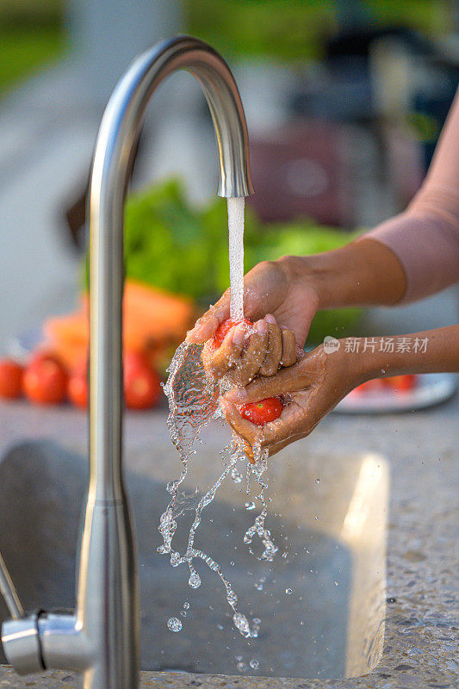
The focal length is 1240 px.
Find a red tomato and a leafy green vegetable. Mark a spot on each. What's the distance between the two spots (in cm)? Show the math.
Red tomato: pixel (140, 383), depth ≈ 132.6 cm
Leafy green vegetable: pixel (204, 247), depth ≈ 153.6 cm
Gap in the image plane ≈ 17.5 cm
Depth gap = 153.6 − 132.6 = 21.0 cm
Straight-line distance = √(gap in the image plane² + depth gap²) = √(17.5² + 21.0²) = 27.3 cm
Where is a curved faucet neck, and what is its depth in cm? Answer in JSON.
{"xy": [110, 219], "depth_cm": 73.3}
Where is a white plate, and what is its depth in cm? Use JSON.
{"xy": [404, 400], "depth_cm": 130.3}
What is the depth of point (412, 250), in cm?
107.6
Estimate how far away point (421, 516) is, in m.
1.09
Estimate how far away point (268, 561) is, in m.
1.14
